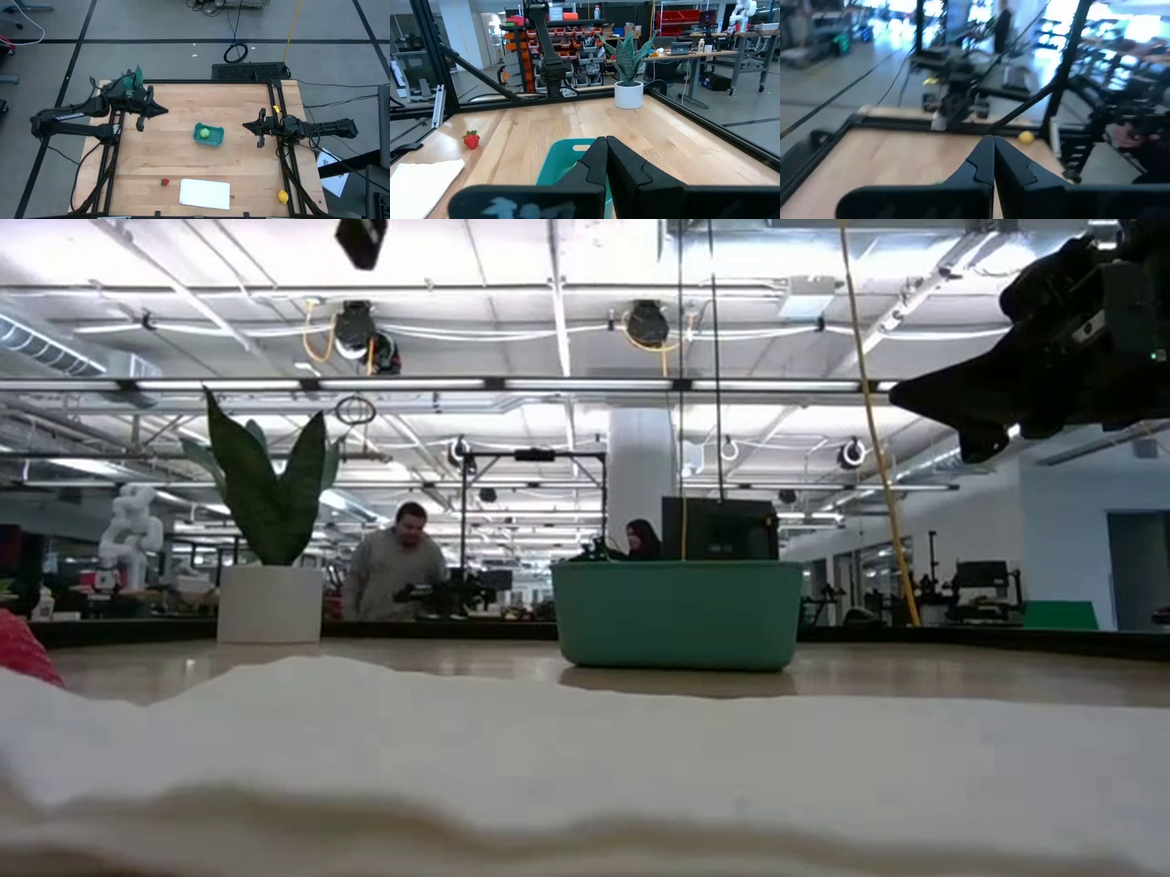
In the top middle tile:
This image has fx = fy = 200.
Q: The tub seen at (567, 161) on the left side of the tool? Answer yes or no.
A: Yes
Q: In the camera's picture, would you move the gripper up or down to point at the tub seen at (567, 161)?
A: Down
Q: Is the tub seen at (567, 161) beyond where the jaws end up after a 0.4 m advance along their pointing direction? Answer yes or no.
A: No
